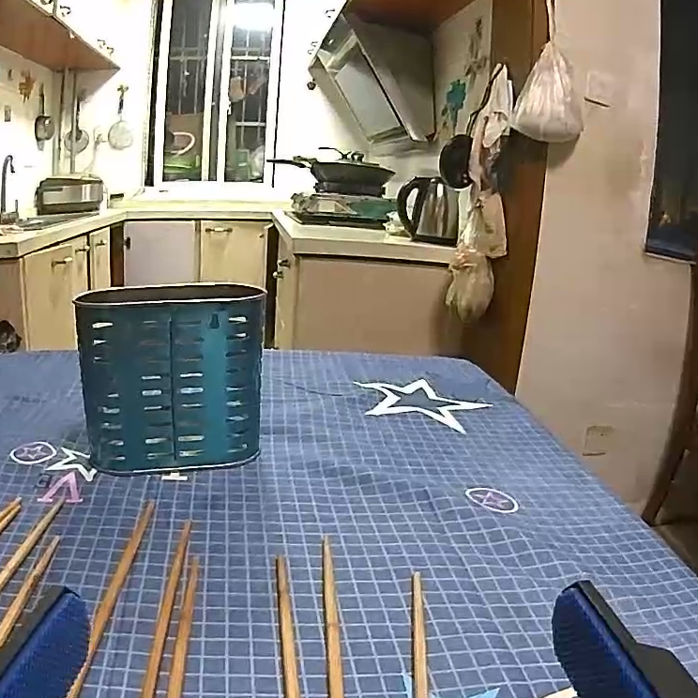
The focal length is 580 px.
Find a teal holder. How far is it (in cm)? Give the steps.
Location: (171, 382)
Endpoints: (82, 384), (261, 373)
Span in the image = sqrt((261 - 82)^2 + (384 - 373)^2) = 179 px
Real span ≈ 14.5 cm
Depth = focal length * real span / span in the image = 580 * 14.5 / 179 = 47.0 cm
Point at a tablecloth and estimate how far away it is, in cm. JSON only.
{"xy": [415, 476], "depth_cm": 47.5}
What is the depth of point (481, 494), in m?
0.450
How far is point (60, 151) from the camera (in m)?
2.858
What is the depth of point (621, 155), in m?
1.261
